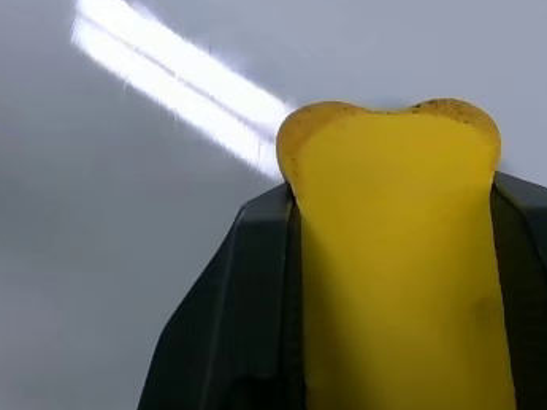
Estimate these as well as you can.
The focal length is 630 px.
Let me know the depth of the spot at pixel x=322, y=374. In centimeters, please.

~8.5 cm

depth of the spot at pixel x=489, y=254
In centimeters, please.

~8.9 cm

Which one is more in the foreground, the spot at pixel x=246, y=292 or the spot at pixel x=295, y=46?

the spot at pixel x=246, y=292

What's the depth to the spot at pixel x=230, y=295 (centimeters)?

~7.3 cm

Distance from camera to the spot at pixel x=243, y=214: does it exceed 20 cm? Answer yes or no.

no

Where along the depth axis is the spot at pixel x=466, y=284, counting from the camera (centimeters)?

~8.7 cm

